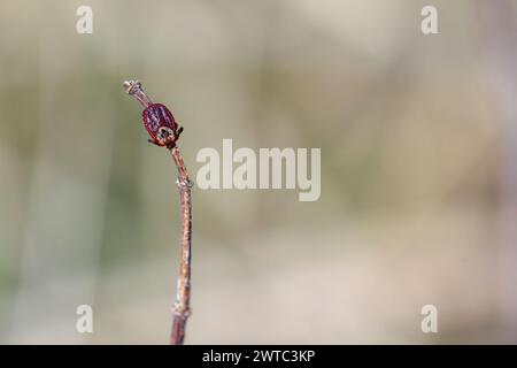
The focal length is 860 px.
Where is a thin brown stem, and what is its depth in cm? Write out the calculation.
Position in the image: (184, 252)
Endpoints: (177, 148), (179, 344)
Apparent size = √((179 − 177)² + (344 − 148)²) = 196 px
Physical size ≈ 2.1 cm
Depth = focal length × physical size ÷ apparent size = 860 × 2.1 ÷ 196 = 9.2 cm
